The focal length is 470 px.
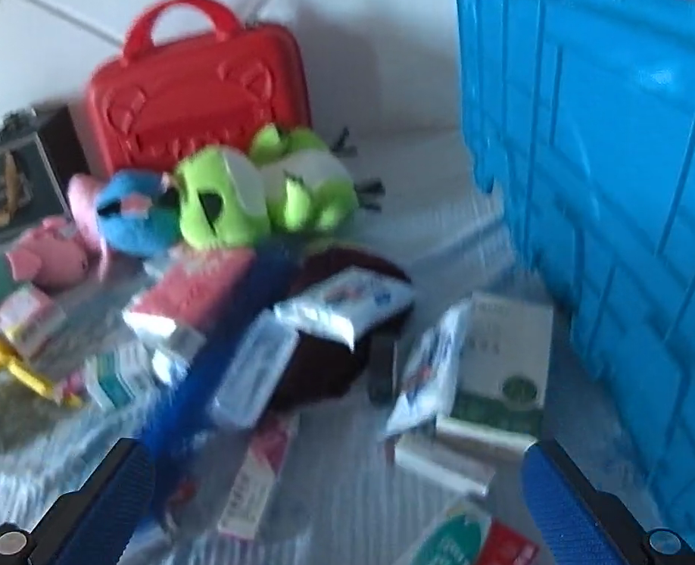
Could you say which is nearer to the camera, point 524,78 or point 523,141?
point 524,78

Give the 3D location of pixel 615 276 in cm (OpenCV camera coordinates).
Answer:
(15.1, -0.5, 23.1)

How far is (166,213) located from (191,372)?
21.6 centimetres

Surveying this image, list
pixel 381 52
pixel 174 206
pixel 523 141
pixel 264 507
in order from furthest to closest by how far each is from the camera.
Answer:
pixel 381 52 > pixel 174 206 > pixel 523 141 > pixel 264 507

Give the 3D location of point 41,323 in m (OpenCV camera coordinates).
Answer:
(-0.345, 0.041, 0.444)

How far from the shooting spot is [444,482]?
298mm

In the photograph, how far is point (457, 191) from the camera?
61.2 cm

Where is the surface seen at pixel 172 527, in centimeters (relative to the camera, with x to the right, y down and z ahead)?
(-12.5, 17.4, 28.4)

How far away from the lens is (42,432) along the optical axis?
366 millimetres

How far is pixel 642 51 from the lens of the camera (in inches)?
6.59

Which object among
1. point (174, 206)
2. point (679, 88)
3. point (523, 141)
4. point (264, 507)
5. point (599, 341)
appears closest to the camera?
point (679, 88)

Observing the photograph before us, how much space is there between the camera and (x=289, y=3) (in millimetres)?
633

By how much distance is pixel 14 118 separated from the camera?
1.949 feet

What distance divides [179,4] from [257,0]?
16.1 cm

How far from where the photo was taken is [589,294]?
0.265 meters

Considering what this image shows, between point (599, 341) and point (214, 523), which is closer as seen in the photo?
point (599, 341)

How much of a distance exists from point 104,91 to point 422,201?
1.466 feet

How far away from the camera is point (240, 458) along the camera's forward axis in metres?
0.335

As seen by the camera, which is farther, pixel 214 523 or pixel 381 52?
pixel 381 52

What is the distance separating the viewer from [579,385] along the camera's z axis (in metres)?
0.355

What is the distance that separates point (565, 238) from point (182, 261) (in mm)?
364

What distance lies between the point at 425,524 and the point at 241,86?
0.521 meters

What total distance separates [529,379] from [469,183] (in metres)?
0.370
